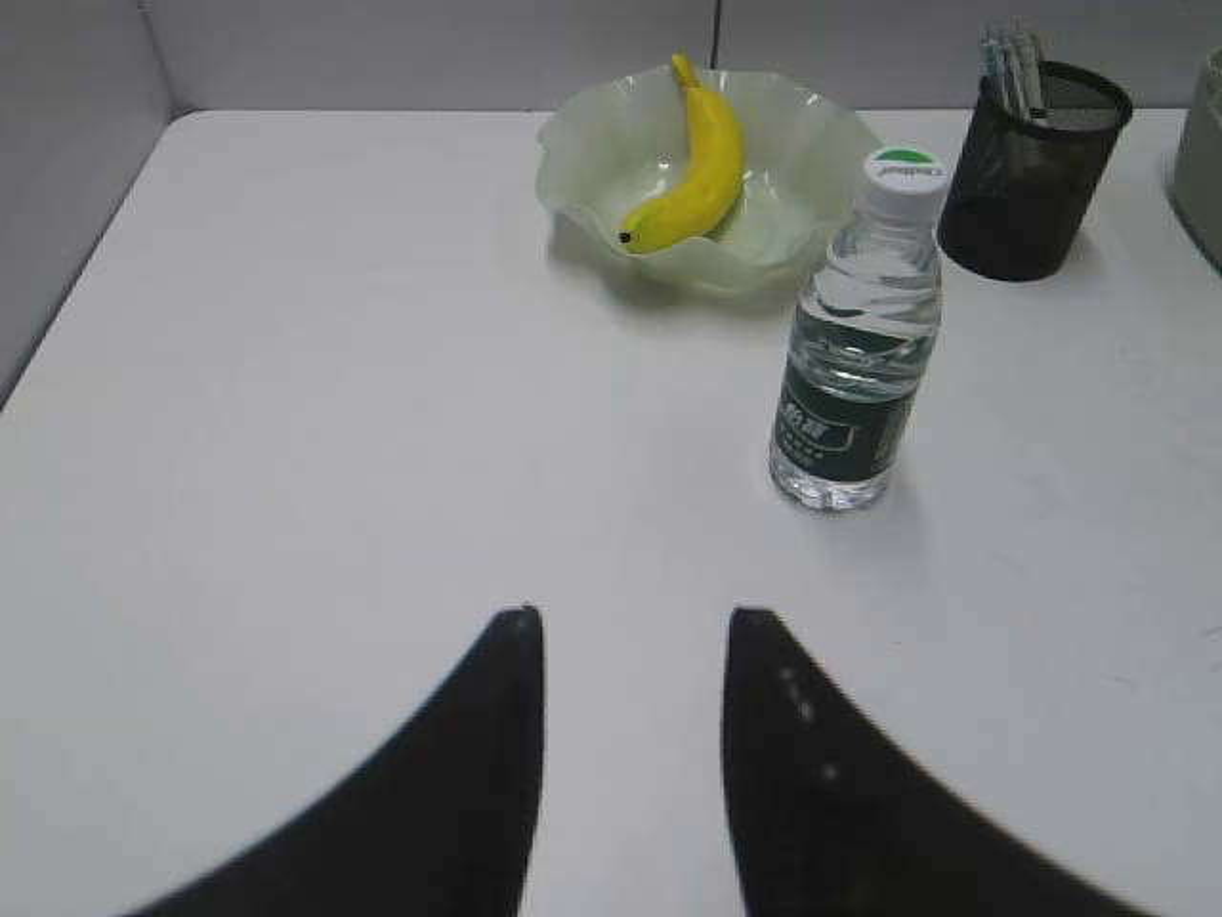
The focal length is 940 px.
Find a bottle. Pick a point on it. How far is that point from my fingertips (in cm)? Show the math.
Where the fingertips would meet: at (629, 669), depth ≈ 12.0 cm
Bottle: at (858, 365), depth ≈ 38.4 cm
Forward = object depth - fingertip depth = 38.4 - 12.0 = 26.4 cm
Right of the fingertips ≈ 9.8 cm
Down from the fingertips ≈ -5.5 cm
Total distance = √(forward² + right² + down²) = √(26.4² + 9.8² + (-5.5)²) = 28.7 cm
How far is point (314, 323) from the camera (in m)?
0.54
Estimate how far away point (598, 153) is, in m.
0.61
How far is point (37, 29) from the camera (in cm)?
52.9
